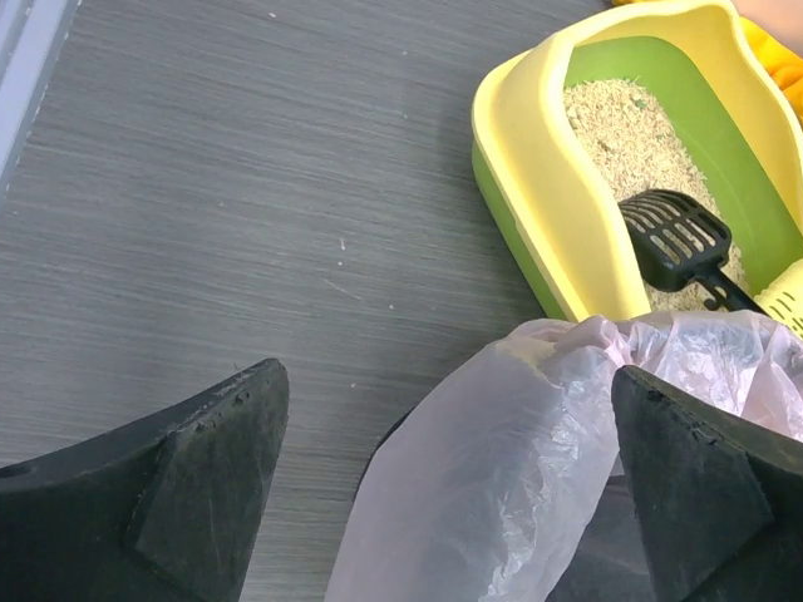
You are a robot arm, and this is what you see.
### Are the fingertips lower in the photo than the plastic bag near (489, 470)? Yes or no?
No

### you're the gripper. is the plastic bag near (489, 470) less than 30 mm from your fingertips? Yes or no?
No

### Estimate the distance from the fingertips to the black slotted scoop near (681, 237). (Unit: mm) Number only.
393

